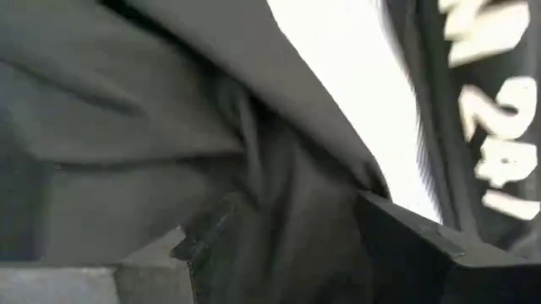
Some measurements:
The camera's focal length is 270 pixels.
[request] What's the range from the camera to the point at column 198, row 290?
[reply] Around 2.4 inches
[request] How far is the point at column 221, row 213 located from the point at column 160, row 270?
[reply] Around 1.5 inches
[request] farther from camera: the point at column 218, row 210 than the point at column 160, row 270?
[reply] Yes
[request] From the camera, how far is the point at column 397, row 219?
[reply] Around 3.0 inches
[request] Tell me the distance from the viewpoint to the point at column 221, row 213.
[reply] Around 3.3 inches
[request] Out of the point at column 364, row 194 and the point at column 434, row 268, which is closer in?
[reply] The point at column 434, row 268
